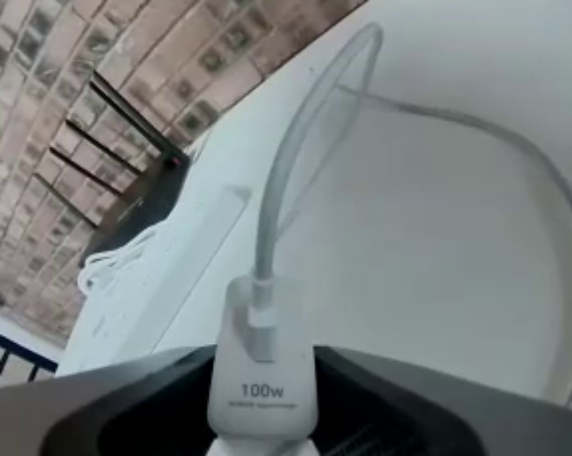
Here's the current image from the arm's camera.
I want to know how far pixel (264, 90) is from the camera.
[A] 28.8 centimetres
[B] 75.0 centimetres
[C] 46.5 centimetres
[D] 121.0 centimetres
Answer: C
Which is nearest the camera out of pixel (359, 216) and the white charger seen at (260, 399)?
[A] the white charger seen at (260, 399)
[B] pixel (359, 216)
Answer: A
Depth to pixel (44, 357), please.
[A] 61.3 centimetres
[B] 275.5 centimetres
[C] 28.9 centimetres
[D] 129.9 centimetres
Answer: D
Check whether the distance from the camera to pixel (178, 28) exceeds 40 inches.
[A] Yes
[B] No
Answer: B
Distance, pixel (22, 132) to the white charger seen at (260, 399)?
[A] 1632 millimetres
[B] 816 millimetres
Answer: B
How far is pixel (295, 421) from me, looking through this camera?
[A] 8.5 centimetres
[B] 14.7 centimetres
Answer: A
